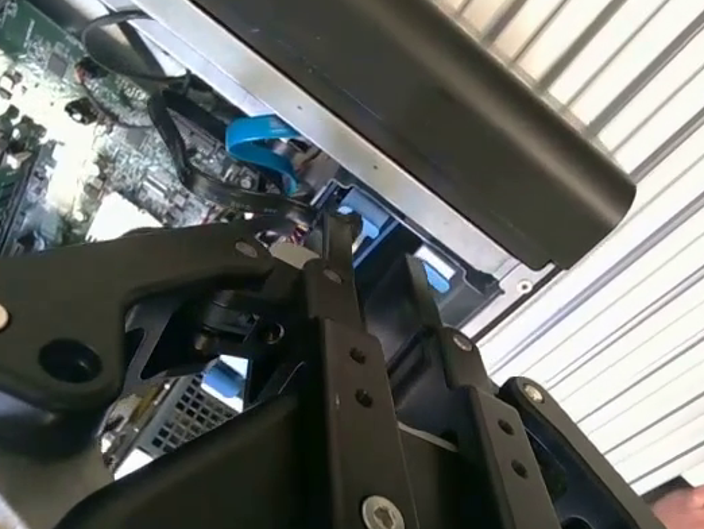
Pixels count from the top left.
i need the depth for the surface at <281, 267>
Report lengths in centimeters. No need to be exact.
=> The surface at <281, 267> sits about 12 centimeters away.
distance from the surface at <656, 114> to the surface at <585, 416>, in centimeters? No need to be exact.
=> Just about 22 centimeters.
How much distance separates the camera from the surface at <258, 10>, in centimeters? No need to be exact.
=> Somewhere near 15 centimeters.
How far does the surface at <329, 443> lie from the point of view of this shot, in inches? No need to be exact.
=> Roughly 3 inches.
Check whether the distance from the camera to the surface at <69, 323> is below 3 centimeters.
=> No
